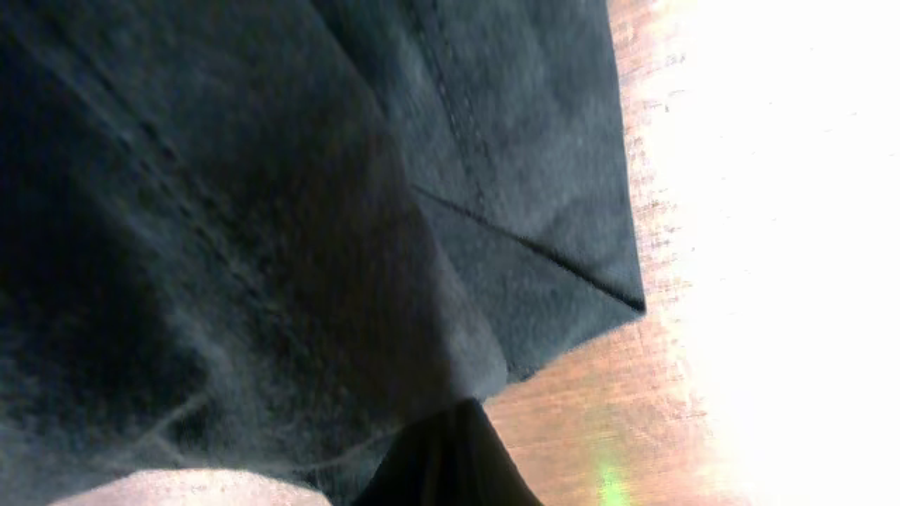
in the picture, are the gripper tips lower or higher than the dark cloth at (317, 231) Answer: Lower.
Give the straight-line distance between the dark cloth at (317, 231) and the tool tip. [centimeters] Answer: Roughly 4.7 centimetres.
